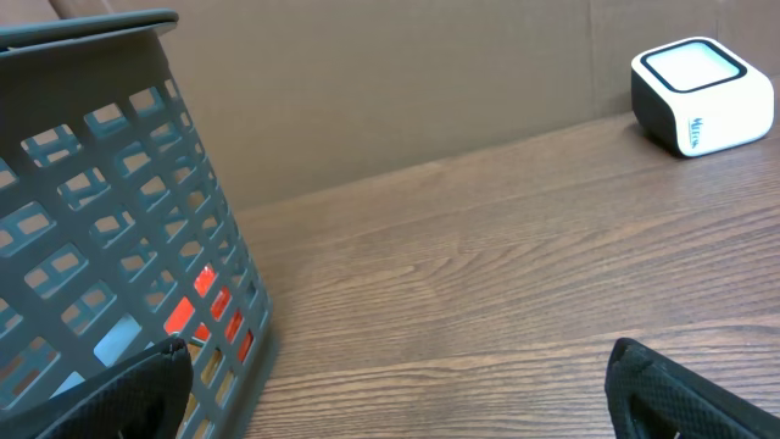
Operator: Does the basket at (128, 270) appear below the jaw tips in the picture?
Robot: No.
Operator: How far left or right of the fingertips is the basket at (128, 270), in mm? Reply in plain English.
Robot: Roughly 138 mm left.
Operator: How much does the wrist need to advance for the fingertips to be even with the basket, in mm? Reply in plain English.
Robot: About 103 mm along the axis.
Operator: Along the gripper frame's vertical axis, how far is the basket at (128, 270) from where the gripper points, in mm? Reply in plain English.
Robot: It's 42 mm down in the gripper's frame.
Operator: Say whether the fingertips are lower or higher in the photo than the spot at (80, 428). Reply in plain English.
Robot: The fingertips are higher in the photo.
